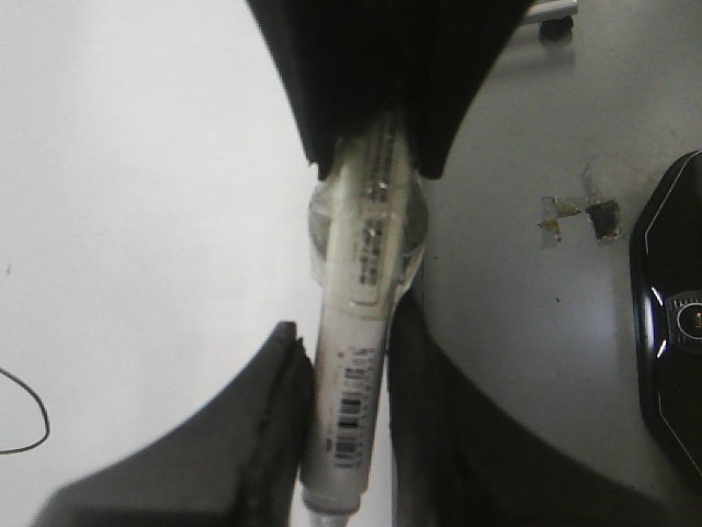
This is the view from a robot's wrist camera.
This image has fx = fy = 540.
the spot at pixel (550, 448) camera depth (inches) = 3.1
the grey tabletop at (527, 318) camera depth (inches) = 39.4
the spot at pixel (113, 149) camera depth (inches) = 11.9
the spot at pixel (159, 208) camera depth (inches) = 12.1
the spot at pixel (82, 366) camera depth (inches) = 11.2
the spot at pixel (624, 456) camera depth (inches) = 35.2
